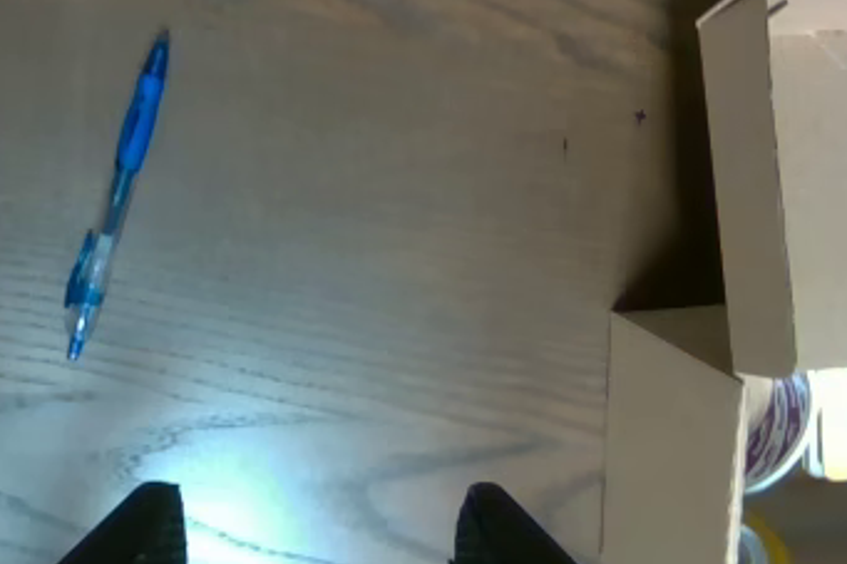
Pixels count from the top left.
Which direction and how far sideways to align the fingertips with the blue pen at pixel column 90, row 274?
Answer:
left: 0.097 meters
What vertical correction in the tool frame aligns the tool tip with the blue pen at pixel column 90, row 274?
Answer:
down: 0.096 meters
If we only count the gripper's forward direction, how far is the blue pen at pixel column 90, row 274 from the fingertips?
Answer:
0.238 meters
